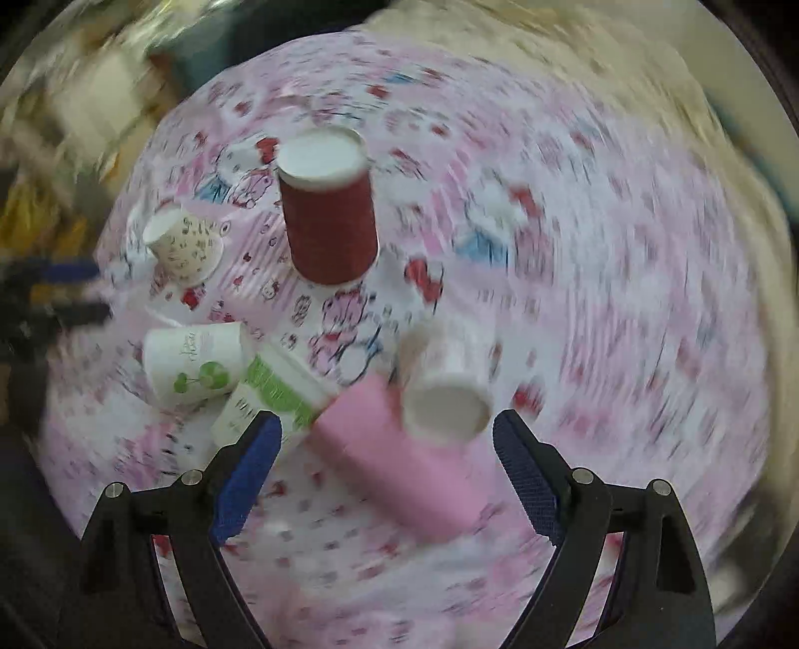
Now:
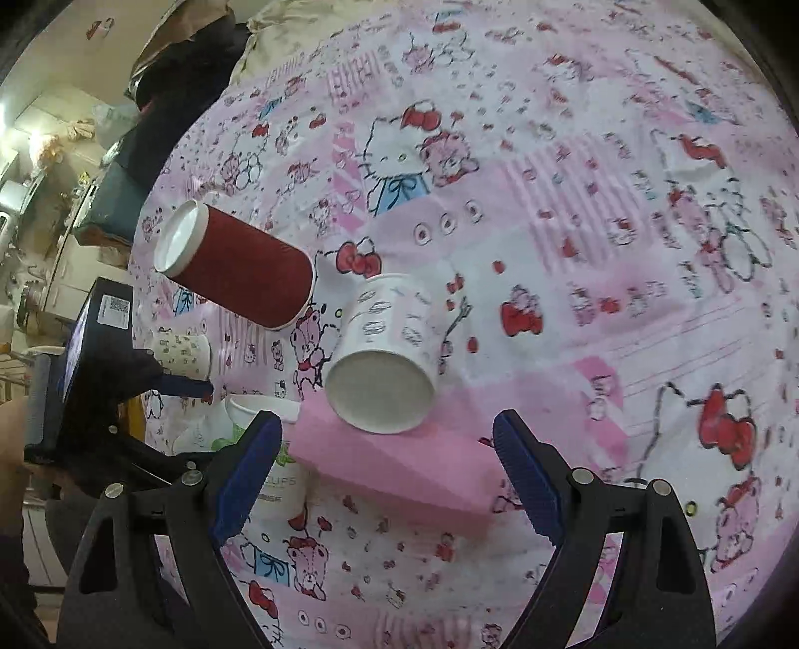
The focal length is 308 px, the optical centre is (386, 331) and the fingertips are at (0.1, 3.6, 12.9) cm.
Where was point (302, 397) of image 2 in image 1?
[314, 362]
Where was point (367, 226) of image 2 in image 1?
[445, 258]
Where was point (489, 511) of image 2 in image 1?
[470, 525]
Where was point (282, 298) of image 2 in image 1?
[347, 267]
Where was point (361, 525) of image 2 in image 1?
[320, 503]
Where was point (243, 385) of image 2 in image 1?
[246, 315]
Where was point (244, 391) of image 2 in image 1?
[246, 322]
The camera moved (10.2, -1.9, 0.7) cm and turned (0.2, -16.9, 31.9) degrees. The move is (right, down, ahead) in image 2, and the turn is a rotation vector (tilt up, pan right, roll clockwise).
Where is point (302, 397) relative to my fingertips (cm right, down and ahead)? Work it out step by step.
Match in image 1: (314, 362)
Lens distortion: small
Corrected for the turn = (314, 362) rotated by (-0.2, 16.9, -31.9) degrees = (429, 371)
Disparity in x = 429 - 302 = 127 px
Pixels from centre = 429 - 386 = 43 px
Depth = (focal length * move right - pixels from centre * move ahead) / disparity = (308 * 10.2 - 43 * 0.7) / 127 = (3141.6 - 30.1) / 127 = 3111.5 / 127 = 24.5 cm
Right of the camera: about -7.0 cm
Down from the camera: about 5.4 cm
Offset = (right, down, depth) - fingertips = (-7.0, 5.4, 24.5) - (0.1, 3.6, 12.9) = (-7.1, 1.8, 11.6) cm
Between the fingers? no
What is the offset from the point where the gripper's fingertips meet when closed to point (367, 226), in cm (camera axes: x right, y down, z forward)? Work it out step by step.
Match in image 1: (445, 258)
Lens distortion: small
Corrected for the turn = (445, 258) rotated by (-0.2, 16.9, -31.9) degrees = (489, 205)
Disparity in x = 489 - 367 = 122 px
Pixels from centre = 489 - 386 = 103 px
Depth = (focal length * move right - pixels from centre * move ahead) / disparity = (308 * 10.2 - 103 * 0.7) / 122 = (3141.6 - 72.1) / 122 = 3069.5 / 122 = 25.2 cm
Right of the camera: about -1.7 cm
Down from the camera: about -9.0 cm
Offset = (right, down, depth) - fingertips = (-1.7, -9.0, 25.2) - (0.1, 3.6, 12.9) = (-1.8, -12.6, 12.3) cm
Between the fingers? no
